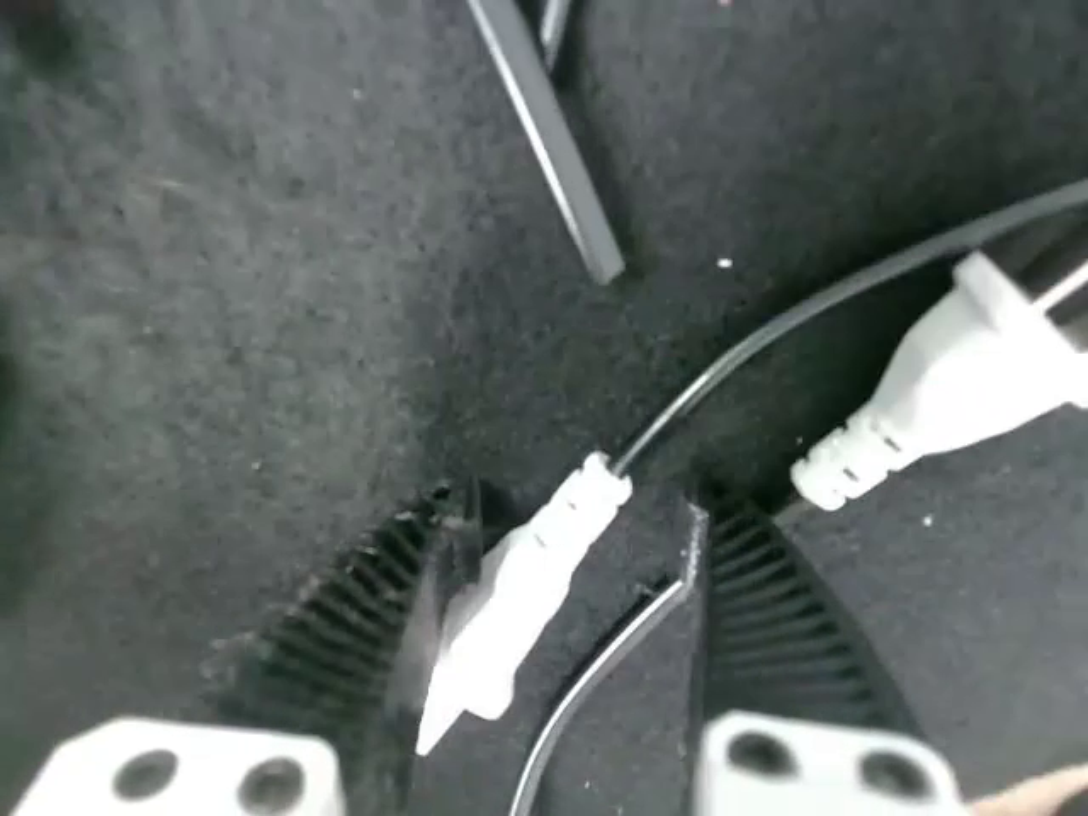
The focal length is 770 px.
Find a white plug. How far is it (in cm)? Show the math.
Location: (497, 619)
Edge pixels: (478, 585), (547, 625)
Apparent size = sqrt((547 - 478)^2 + (625 - 585)^2) = 80 px
Physical size: about 1.3 cm
Distance = focal length * physical size / apparent size = 770 * 1.3 / 80 = 12.5 cm
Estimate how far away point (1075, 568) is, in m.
0.135
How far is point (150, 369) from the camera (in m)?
0.104
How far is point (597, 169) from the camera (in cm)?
9.2
